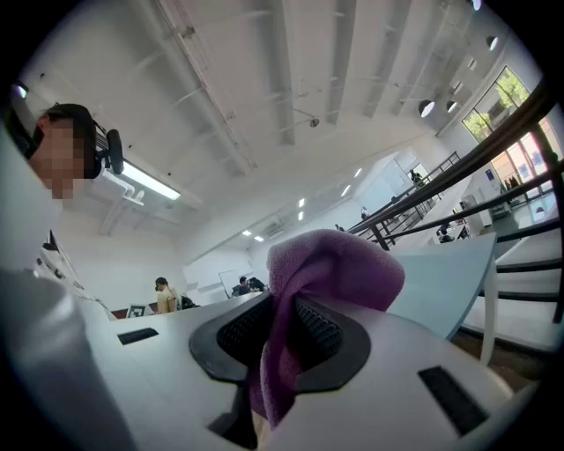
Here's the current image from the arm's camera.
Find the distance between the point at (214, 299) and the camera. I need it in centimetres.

335.5 centimetres, roughly.

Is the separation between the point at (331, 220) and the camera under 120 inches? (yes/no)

no

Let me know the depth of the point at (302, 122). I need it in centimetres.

It's 214.5 centimetres away.

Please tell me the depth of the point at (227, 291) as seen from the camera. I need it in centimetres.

Roughly 391.4 centimetres.

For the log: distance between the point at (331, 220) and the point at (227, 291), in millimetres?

I'd say 5796 millimetres.

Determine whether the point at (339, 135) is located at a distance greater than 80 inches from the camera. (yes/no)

yes

